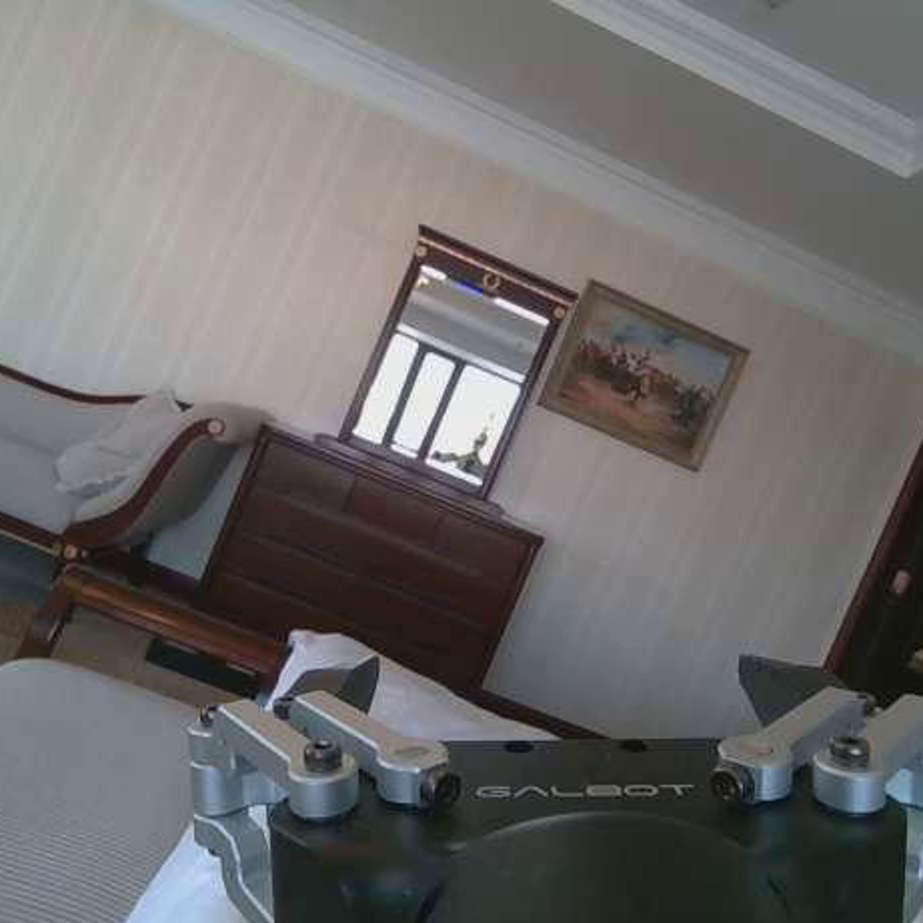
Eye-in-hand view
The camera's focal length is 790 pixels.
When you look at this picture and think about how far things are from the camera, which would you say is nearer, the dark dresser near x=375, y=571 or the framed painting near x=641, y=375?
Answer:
the dark dresser
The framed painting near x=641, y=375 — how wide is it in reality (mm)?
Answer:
782 millimetres
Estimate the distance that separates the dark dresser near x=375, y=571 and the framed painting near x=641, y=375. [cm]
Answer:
146.2 centimetres
